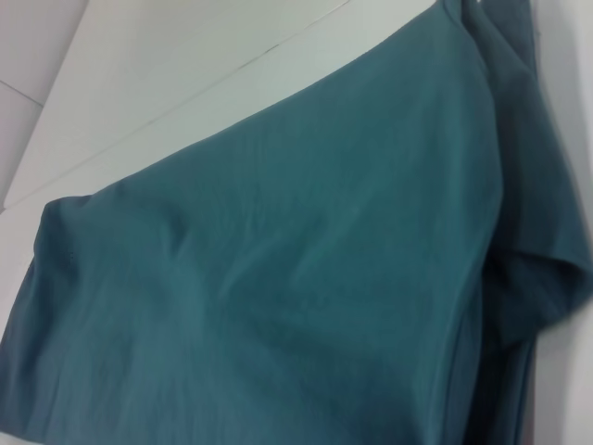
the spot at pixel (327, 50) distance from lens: 0.391 metres
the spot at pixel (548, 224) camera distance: 0.213 metres
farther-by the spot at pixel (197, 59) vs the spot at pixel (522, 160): 0.323 metres
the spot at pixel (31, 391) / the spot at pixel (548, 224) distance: 0.410 metres
